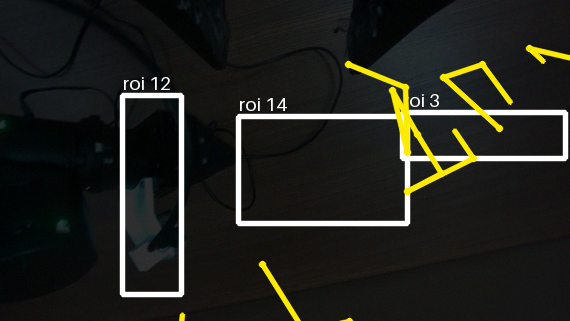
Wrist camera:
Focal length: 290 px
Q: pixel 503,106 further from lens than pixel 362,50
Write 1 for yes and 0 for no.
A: 1
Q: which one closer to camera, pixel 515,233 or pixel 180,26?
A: Pixel 180,26
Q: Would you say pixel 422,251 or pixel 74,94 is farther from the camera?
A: Pixel 422,251
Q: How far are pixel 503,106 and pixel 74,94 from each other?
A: Around 22.2 inches
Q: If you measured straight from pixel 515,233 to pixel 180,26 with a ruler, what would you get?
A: Around 21.0 inches
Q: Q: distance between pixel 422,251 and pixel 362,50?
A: Around 17.2 inches
